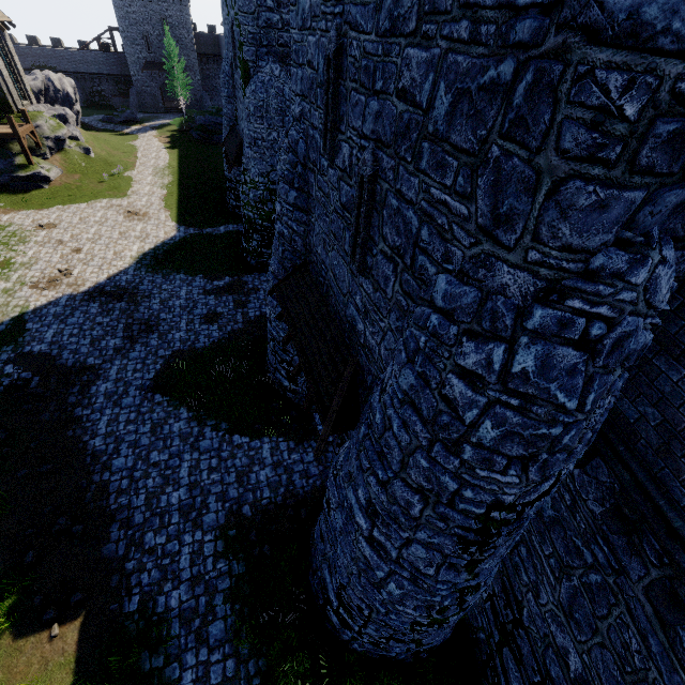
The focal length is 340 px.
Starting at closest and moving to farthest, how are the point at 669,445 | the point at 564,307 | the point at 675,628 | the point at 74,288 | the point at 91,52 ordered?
the point at 564,307
the point at 669,445
the point at 675,628
the point at 74,288
the point at 91,52

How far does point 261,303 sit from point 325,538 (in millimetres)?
13231

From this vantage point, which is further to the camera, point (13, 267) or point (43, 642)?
point (13, 267)

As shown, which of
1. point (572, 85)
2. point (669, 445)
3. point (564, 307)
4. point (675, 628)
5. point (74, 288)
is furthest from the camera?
point (74, 288)

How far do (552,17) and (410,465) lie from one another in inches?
188

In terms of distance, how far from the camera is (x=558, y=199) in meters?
2.73

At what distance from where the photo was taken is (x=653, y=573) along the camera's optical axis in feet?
14.6

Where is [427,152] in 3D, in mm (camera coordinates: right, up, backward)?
(1027, 2292, -4133)

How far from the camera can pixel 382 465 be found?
5566mm

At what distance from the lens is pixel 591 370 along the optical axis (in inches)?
127

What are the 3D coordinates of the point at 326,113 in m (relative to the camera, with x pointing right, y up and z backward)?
(-0.31, 4.60, -6.89)

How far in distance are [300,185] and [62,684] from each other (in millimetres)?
13345

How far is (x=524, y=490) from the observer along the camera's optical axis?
13.9ft

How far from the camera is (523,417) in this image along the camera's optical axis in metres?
3.47

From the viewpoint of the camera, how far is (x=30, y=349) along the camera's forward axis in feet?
48.6

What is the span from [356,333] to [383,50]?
4724mm

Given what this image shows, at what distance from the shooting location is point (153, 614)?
29.1 feet

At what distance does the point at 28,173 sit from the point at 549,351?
36.5 metres

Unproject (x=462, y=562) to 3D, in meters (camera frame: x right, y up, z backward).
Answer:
(1.84, -3.35, -5.22)

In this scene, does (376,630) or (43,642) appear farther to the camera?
(43,642)

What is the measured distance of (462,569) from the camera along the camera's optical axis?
5.35m

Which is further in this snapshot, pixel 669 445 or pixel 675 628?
pixel 675 628

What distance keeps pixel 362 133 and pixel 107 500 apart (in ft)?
41.4
